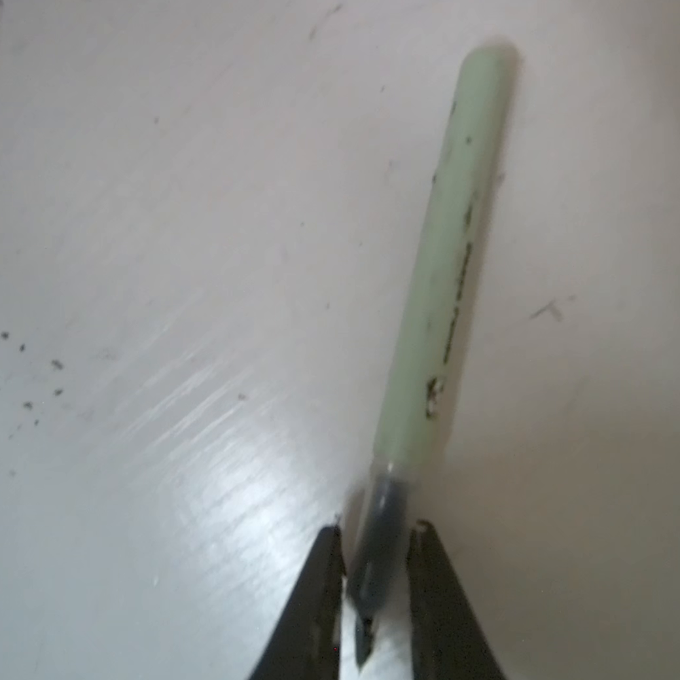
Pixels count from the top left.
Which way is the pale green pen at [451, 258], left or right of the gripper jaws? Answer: Hmm, right.
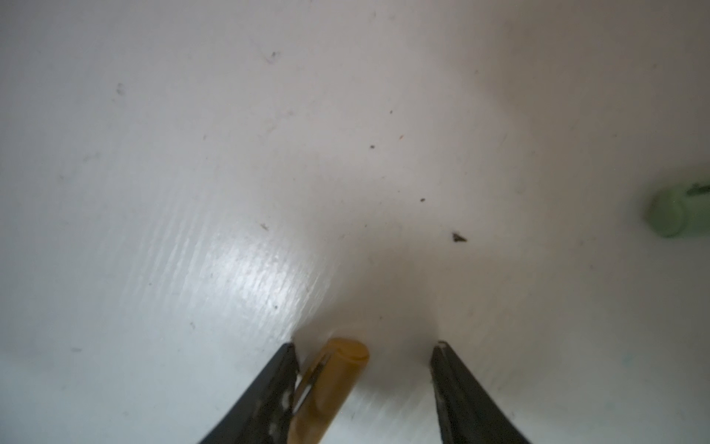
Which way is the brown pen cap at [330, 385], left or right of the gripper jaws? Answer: Hmm, left.
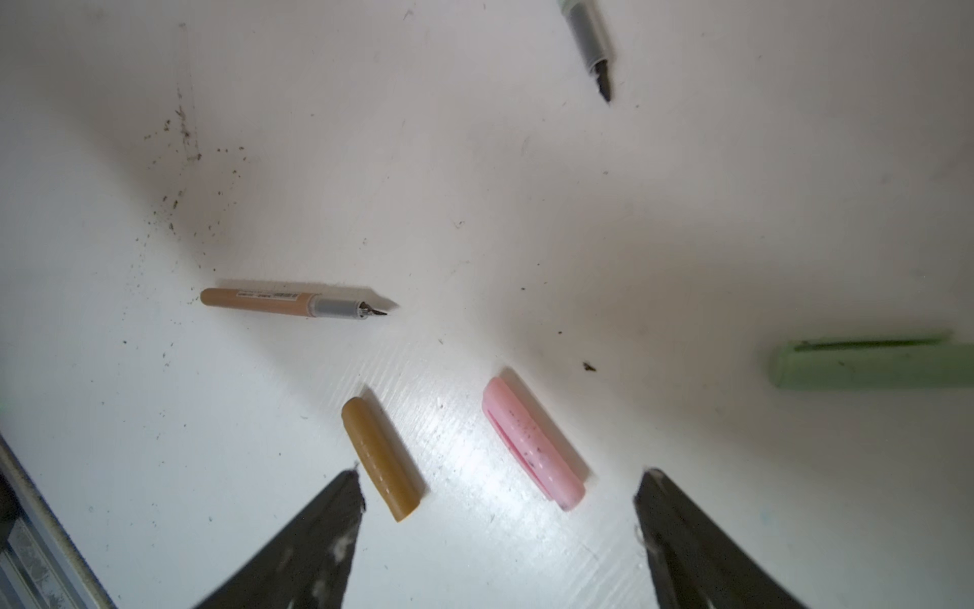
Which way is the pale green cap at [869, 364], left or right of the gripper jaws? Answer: Hmm, right.
